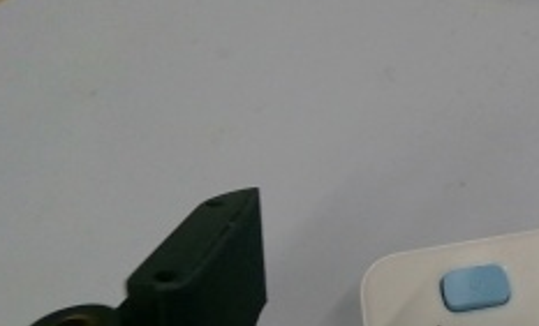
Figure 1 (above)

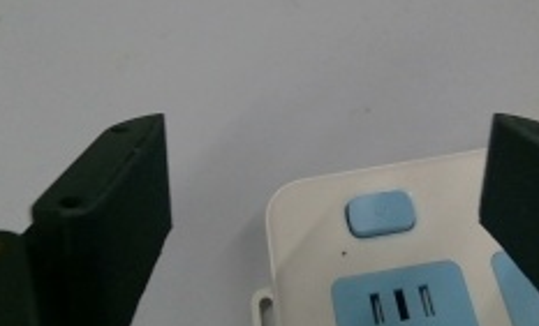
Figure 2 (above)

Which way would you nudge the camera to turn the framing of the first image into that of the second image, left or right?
right
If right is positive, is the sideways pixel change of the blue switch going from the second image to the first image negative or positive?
positive
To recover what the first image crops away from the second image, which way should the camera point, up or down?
down
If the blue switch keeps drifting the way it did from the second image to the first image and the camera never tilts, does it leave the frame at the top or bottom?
bottom
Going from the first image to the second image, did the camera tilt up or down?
down
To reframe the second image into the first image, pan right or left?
left
